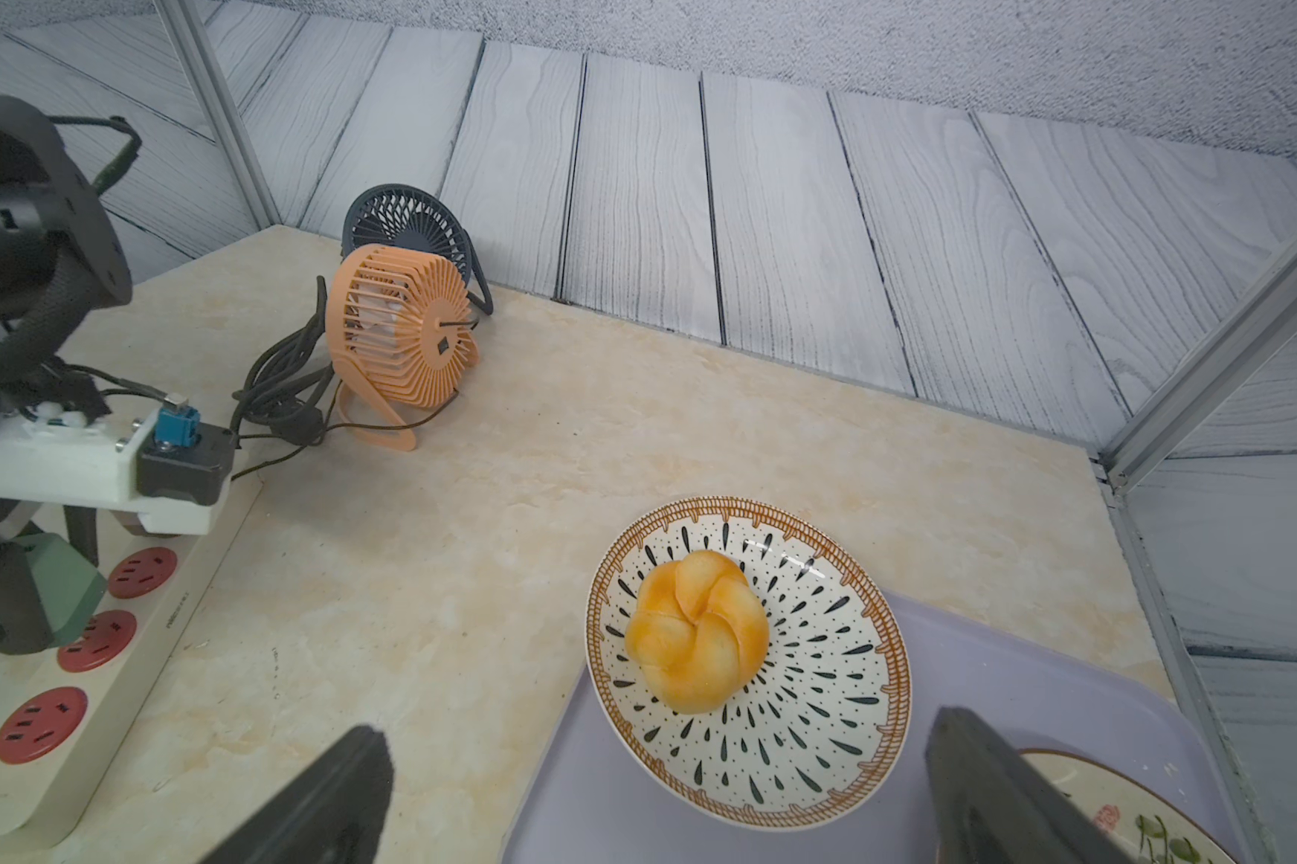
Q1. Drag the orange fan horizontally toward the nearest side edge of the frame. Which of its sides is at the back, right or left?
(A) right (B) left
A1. A

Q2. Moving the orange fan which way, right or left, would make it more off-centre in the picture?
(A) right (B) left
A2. B

